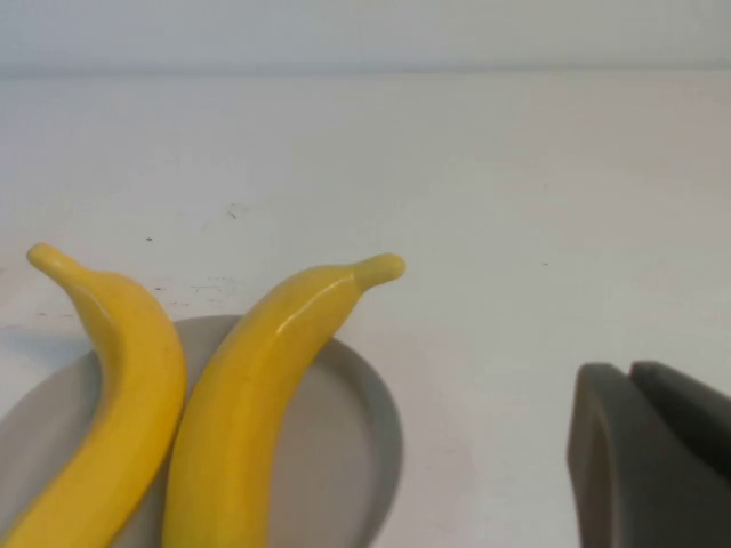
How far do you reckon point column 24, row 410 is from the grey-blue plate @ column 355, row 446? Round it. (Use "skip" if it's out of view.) about 16cm
